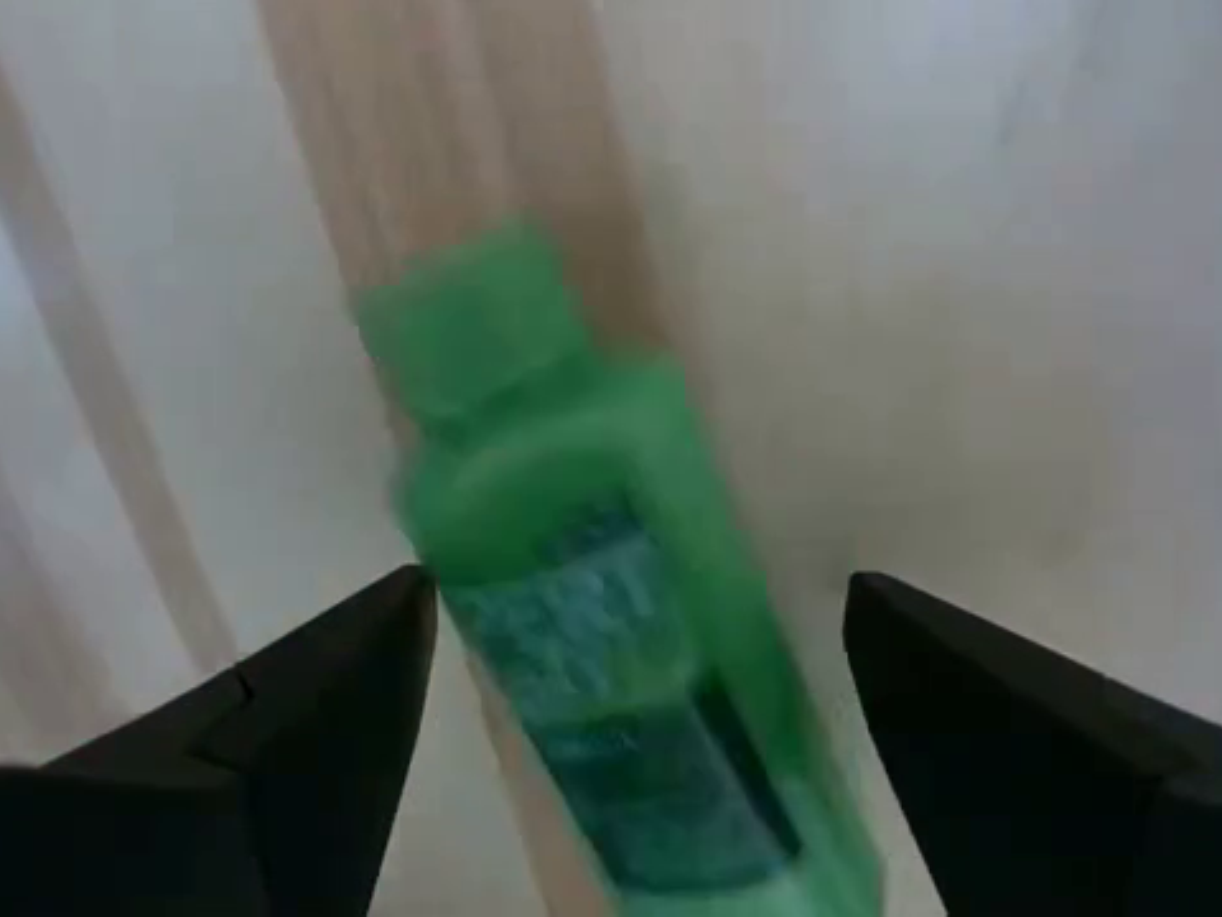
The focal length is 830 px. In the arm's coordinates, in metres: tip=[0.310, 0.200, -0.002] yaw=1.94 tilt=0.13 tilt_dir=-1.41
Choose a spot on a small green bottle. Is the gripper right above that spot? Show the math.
Small green bottle: pixel (602, 638)
Going straight down, the gripper lands at: (641, 602)
Error right in the image ≈ -0.004 m
Error up in the image ≈ 0.003 m
Image right, in the arm's axes = (cos(yaw), sin(yaw)) = (cos(1.94), sin(1.94)) = (-0.361, 0.933)
Image up, in the arm's axes = (-sin(yaw), cos(yaw)) = (-0.933, -0.361)
Move = error right × image right + error up × image up = -0.004 × (-0.361, 0.933) + 0.003 × (-0.933, -0.361) = (-0.001, -0.005) m
New position = tip + move = (0.310, 0.200) + (-0.001, -0.005) = (0.309, 0.195) m
Distance to move = √((-0.001)² + (-0.005)²) = 0.005 m
Lined up (within 0.02 m)? 0.005 < 0.02, so yes
